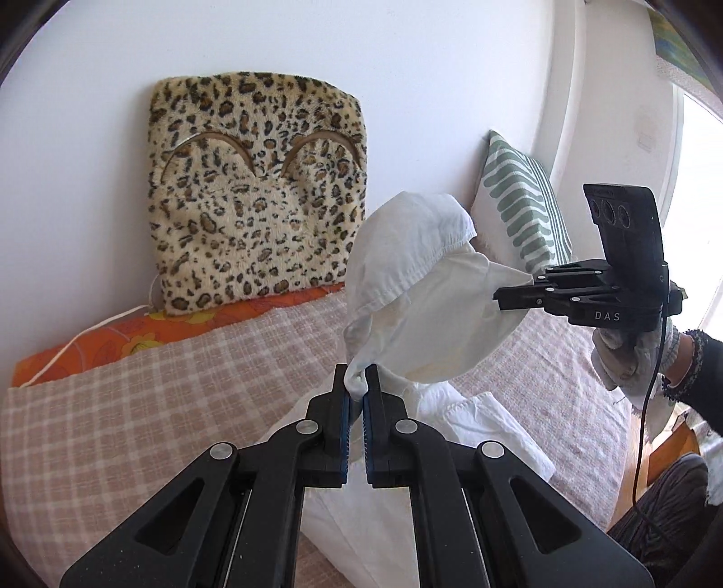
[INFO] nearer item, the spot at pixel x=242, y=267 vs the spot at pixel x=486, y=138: the spot at pixel x=242, y=267
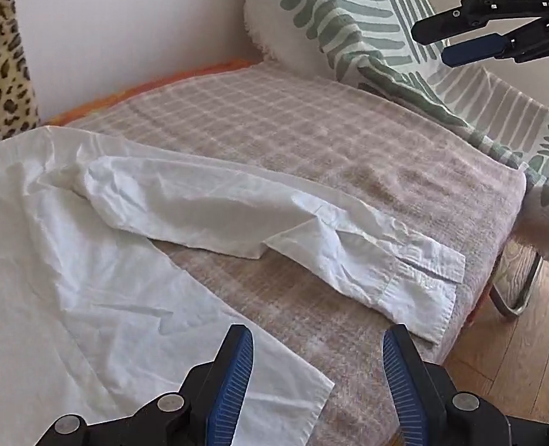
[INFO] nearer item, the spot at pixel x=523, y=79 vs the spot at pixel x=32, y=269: the spot at pixel x=32, y=269
